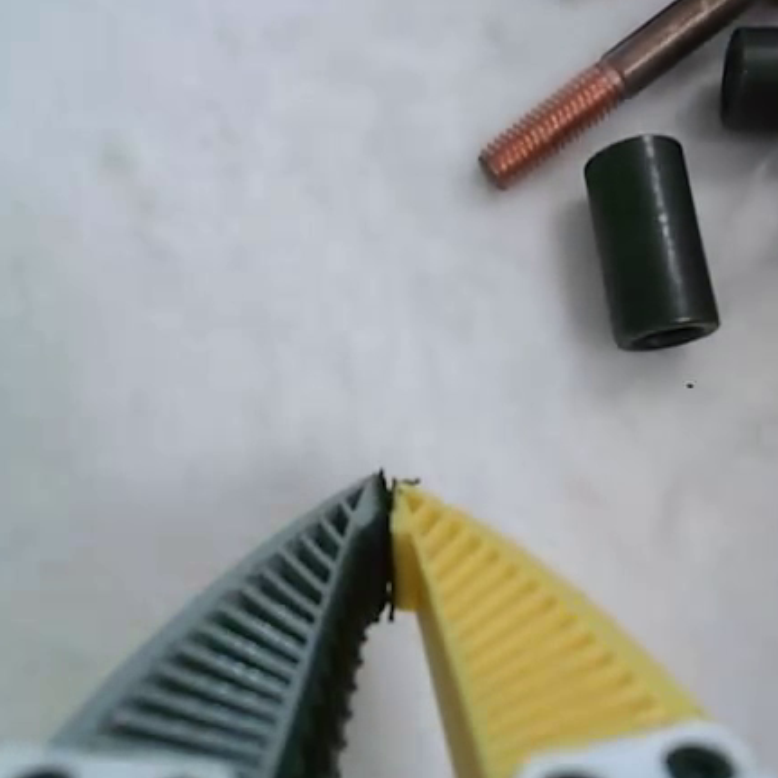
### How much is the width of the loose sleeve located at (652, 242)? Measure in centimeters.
1.8 centimeters

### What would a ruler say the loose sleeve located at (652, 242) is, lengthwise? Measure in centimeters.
3.7 centimeters

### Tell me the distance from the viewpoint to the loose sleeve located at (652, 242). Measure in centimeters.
14.0 centimeters

